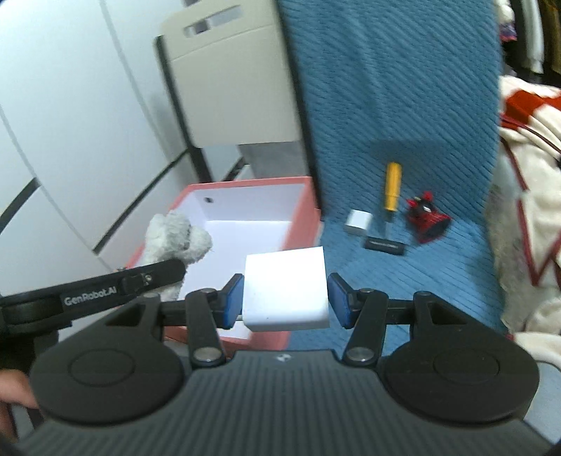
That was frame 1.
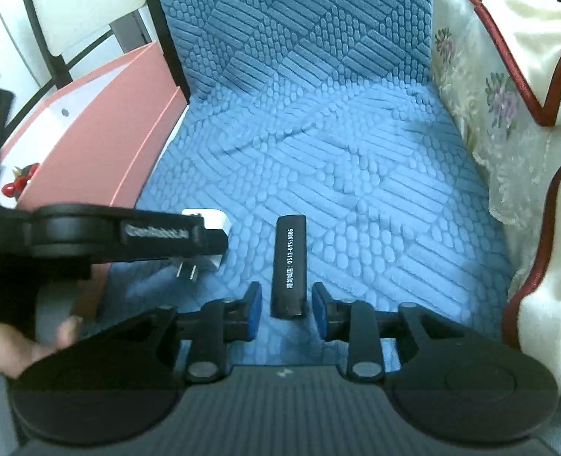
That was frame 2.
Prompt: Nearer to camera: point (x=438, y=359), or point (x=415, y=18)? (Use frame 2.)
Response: point (x=438, y=359)

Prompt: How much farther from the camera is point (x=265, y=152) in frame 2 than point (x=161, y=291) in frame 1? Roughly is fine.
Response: 11 cm

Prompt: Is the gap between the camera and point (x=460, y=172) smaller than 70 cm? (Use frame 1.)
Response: yep

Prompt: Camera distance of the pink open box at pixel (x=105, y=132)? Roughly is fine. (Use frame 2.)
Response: roughly 23 cm

